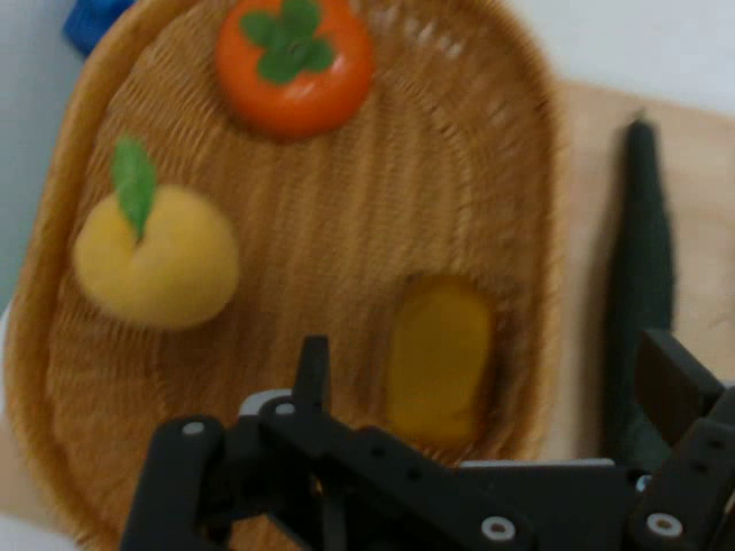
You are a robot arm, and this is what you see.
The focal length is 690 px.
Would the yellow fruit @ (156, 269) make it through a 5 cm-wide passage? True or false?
False.
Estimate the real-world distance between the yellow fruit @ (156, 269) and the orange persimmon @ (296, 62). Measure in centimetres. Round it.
14 cm.
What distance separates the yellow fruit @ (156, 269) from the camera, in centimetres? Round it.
34 cm.
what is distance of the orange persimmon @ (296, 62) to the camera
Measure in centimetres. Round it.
38 cm.
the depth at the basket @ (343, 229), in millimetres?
411 mm.
